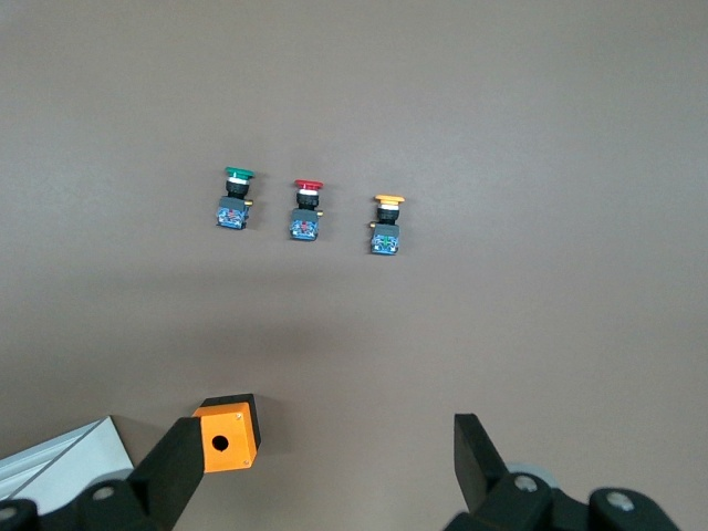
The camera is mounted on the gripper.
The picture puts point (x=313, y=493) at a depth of 63.0cm.
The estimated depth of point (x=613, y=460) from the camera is 62.3cm.
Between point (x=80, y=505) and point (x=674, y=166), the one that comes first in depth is point (x=80, y=505).
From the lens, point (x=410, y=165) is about 57.5cm away.
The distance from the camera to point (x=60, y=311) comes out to 59.6cm.
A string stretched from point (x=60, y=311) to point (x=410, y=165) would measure 52.9cm.
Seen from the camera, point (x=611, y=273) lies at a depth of 59.2cm.
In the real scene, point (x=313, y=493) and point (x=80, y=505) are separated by 59.9cm, point to point.
